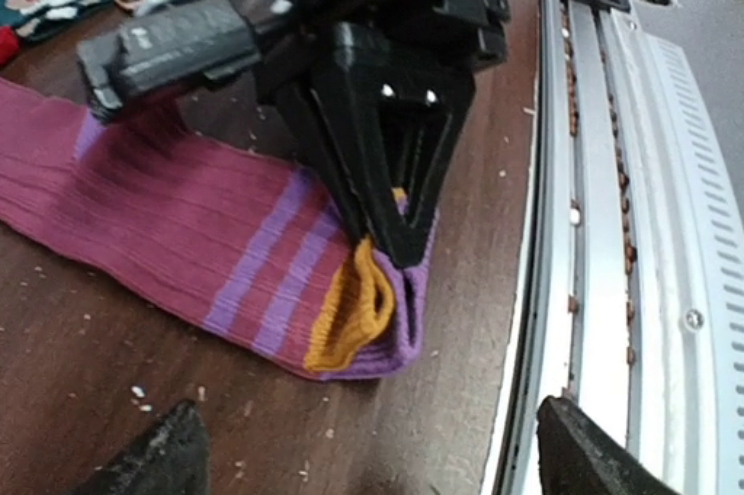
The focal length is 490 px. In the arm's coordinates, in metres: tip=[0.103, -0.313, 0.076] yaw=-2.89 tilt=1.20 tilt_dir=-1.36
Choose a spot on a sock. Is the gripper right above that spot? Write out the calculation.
Sock: pixel (220, 234)
Going straight down, the gripper lands at: (353, 472)
Offset right in the picture ≈ -0.056 m
Offset up in the picture ≈ 0.084 m
Picture right, in the arm's axes = (cos(yaw), sin(yaw)) = (cos(-2.89), sin(-2.89)) = (-0.969, -0.249)
Picture up, in the arm's axes = (-sin(yaw), cos(yaw)) = (0.249, -0.969)
Move = offset right * picture right + offset up * picture up = -0.056 * (-0.969, -0.249) + 0.084 * (0.249, -0.969) = (0.075, -0.067) m
Target = tip + move = (0.103, -0.313) + (0.075, -0.067) = (0.178, -0.380) m
Distance to move = sqrt(0.075^2 + (-0.067)^2) = 0.101 m
Lined up (within 0.02 m)? 0.101 >= 0.02, so no
